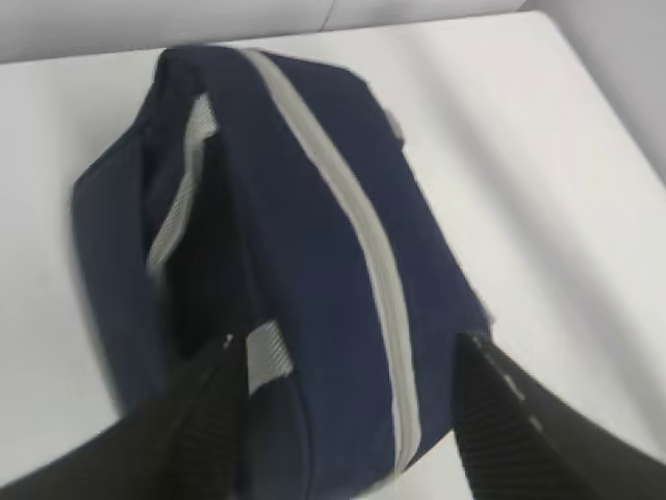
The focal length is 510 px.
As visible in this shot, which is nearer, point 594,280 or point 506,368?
point 506,368

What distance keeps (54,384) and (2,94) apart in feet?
0.682

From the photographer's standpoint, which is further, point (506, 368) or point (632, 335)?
point (632, 335)

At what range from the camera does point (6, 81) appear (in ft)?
1.219

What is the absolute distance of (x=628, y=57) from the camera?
0.645 metres

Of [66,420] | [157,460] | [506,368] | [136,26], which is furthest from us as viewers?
[136,26]

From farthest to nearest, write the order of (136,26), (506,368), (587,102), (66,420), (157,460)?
(587,102) > (136,26) > (66,420) > (506,368) > (157,460)

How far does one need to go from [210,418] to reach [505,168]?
0.499 m

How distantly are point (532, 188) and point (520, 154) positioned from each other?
3.9 centimetres

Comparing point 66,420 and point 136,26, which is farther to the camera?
point 136,26

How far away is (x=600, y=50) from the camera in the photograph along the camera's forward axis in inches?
26.34

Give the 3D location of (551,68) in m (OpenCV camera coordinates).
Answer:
(0.264, -0.199, 0.626)

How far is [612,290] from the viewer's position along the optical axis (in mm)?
538

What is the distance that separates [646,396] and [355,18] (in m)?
0.493

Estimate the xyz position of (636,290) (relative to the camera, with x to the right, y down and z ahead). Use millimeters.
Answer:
(324, 61, 552)

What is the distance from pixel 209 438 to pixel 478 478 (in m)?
0.053

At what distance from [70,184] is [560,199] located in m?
0.471

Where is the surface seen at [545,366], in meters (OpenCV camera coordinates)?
(0.194, 0.121, 0.470)

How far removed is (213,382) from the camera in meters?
0.093

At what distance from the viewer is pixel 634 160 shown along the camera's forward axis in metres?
0.626

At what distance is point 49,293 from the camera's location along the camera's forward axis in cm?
33.6

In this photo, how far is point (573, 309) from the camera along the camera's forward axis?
1.662ft

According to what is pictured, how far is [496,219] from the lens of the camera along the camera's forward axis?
507mm
